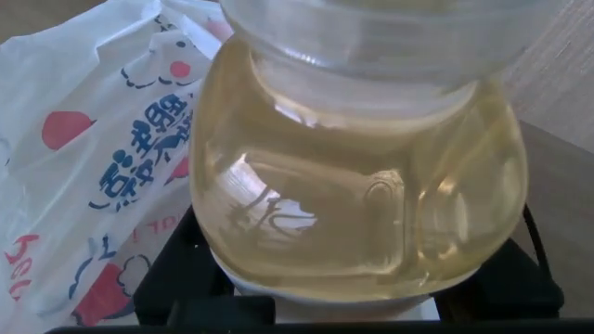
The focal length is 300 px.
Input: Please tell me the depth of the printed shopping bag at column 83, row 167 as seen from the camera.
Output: approximately 19.2 cm
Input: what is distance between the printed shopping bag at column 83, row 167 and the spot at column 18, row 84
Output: approximately 5.6 cm
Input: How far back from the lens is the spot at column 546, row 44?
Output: approximately 25.1 cm
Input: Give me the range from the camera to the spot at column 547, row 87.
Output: approximately 26.8 cm
